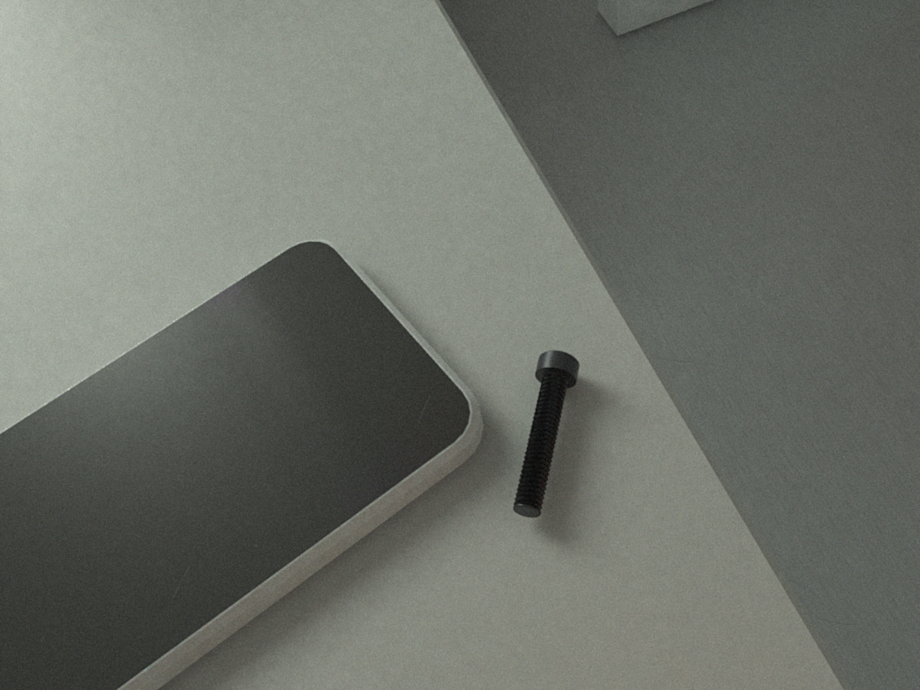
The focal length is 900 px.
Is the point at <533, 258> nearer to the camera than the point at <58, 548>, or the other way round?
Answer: the point at <58, 548>
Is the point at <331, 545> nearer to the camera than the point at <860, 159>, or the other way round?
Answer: the point at <331, 545>
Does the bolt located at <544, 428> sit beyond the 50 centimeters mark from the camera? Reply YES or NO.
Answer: NO
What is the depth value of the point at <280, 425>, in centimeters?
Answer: about 20.0 centimeters
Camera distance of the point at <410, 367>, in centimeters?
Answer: about 20.2 centimeters
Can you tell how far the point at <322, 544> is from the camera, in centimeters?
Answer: about 18.3 centimeters
